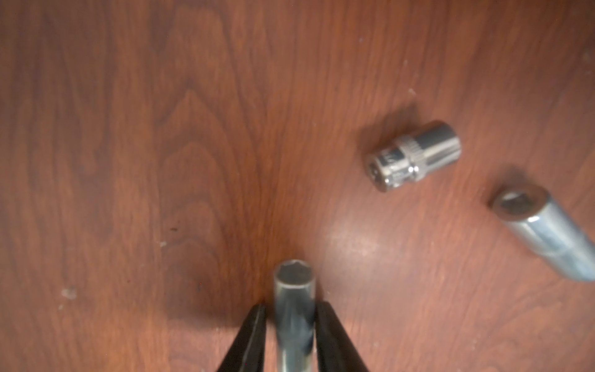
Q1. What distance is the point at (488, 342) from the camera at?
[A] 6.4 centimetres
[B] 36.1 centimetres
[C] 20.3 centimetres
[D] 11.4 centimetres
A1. D

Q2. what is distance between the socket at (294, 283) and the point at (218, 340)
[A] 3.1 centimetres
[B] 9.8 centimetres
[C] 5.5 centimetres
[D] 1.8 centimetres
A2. C

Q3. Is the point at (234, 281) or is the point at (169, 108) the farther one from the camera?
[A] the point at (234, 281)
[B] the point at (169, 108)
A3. A

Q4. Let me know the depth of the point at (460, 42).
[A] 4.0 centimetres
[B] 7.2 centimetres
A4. B

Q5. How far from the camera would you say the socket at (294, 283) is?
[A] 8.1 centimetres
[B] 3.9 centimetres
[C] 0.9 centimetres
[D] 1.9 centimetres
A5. A

